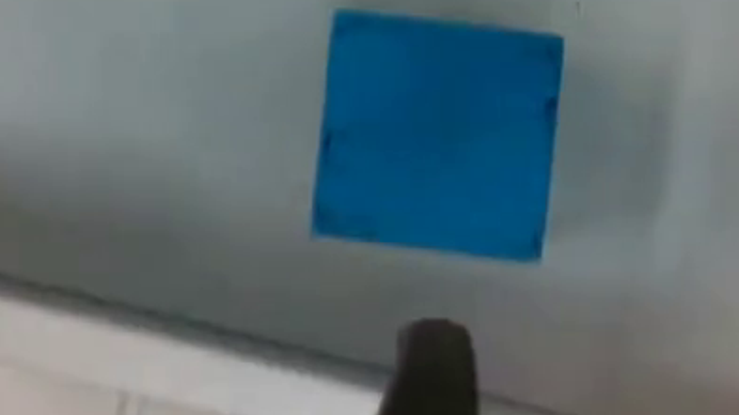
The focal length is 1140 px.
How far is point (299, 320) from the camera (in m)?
0.30
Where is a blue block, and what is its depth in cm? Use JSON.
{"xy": [439, 134], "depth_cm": 25.0}
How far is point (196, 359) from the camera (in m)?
0.24
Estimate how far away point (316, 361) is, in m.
0.29
